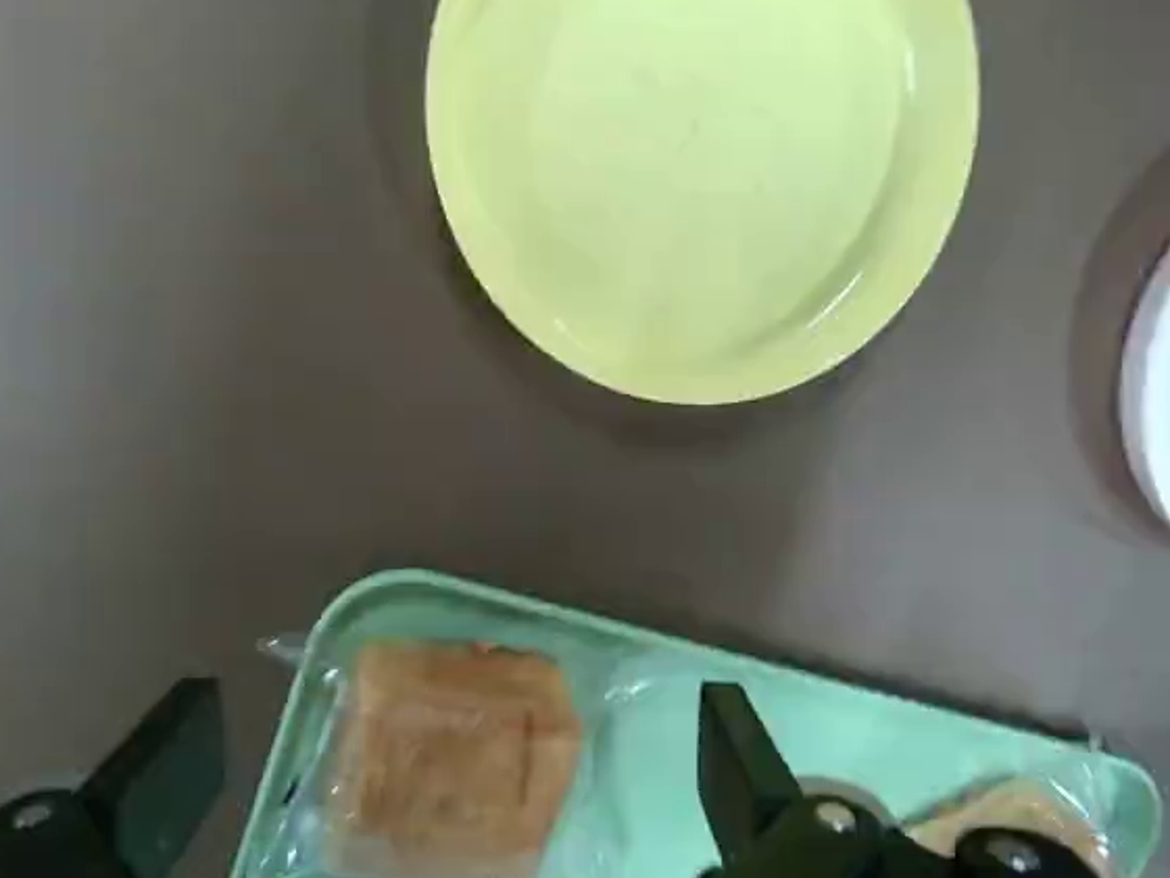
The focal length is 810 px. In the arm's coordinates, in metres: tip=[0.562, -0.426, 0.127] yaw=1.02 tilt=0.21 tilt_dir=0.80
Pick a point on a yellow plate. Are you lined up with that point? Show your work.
Yellow plate: pixel (701, 138)
Spot straight below the gripper: (416, 516)
Gap right in the image ≈ 0.096 m
Gap up in the image ≈ 0.126 m
Image right, in the arm's axes = (cos(yaw), sin(yaw)) = (cos(1.02), sin(1.02)) = (0.523, 0.852)
Image up, in the arm's axes = (-sin(yaw), cos(yaw)) = (-0.852, 0.523)
Move = gap right * image right + gap up * image up = 0.096 * (0.523, 0.852) + 0.126 * (-0.852, 0.523) = (-0.057, 0.148) m
New position = tip + move = (0.562, -0.426) + (-0.057, 0.148) = (0.505, -0.278) m
Length of the move = sqrt((-0.057)^2 + 0.148^2) = 0.159 m
Lined up (within 0.02 m)? 0.159 >= 0.02, so no
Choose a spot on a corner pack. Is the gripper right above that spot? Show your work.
Corner pack: pixel (451, 764)
Spot straight below the gripper: (416, 516)
Gap right in the image ≈ 0.006 m
Gap up in the image ≈ -0.067 m
Image right, in the arm's axes = (cos(yaw), sin(yaw)) = (cos(1.02), sin(1.02)) = (0.523, 0.852)
Image up, in the arm's axes = (-sin(yaw), cos(yaw)) = (-0.852, 0.523)
Move = gap right * image right + gap up * image up = 0.006 * (0.523, 0.852) + (-0.067) * (-0.852, 0.523) = (0.060, -0.030) m
New position = tip + move = (0.562, -0.426) + (0.060, -0.030) = (0.622, -0.456) m
Length of the move = sqrt(0.060^2 + (-0.030)^2) = 0.067 m
Lined up (within 0.02 m)? 0.067 >= 0.02, so no
